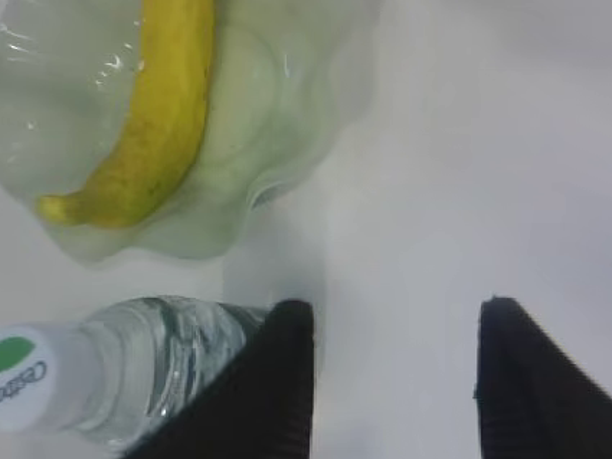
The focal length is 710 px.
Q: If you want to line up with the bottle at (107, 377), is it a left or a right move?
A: left
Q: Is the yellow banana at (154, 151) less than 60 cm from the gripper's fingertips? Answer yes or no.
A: yes
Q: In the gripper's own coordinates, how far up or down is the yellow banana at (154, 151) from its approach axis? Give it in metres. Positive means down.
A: 0.06
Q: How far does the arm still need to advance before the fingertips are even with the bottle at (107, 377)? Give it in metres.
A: 0.09
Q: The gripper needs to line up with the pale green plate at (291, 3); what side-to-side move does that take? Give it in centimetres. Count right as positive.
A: -6
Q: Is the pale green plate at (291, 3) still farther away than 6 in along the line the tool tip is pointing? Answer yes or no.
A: yes
